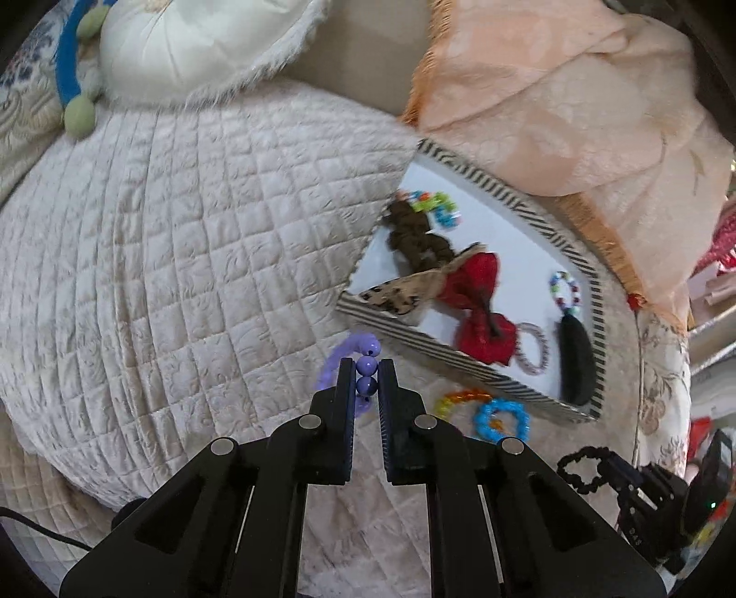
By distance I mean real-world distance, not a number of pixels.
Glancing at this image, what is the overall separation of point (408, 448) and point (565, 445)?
12.28 inches

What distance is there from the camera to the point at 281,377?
18.8 cm

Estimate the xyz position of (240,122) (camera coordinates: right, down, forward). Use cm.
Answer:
(-14.8, -21.6, 26.9)

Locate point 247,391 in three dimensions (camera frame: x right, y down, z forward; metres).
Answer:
(-0.080, 0.062, 0.177)

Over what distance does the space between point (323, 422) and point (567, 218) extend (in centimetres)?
50.5

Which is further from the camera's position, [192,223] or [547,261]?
[547,261]

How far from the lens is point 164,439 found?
14.4 cm

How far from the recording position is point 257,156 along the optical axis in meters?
0.26

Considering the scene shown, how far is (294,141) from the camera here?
0.28 meters

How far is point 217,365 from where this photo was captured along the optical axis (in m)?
0.18

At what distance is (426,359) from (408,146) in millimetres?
274

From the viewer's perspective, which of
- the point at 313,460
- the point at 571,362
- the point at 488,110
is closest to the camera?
the point at 313,460

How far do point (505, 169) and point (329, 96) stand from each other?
0.952ft

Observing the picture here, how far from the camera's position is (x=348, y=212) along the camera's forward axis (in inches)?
10.28

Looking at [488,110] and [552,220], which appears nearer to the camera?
[488,110]

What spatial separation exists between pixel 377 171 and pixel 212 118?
219 mm

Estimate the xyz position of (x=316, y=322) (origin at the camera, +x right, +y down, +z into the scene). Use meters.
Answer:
(-0.036, 0.016, 0.212)

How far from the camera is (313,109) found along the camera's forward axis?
317 mm

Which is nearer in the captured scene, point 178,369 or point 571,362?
point 178,369

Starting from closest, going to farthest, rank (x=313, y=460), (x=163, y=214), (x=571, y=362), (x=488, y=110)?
(x=313, y=460) → (x=163, y=214) → (x=571, y=362) → (x=488, y=110)

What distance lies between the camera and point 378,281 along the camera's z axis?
239 mm

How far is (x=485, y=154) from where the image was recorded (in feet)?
1.15

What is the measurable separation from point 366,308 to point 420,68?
30.7 cm
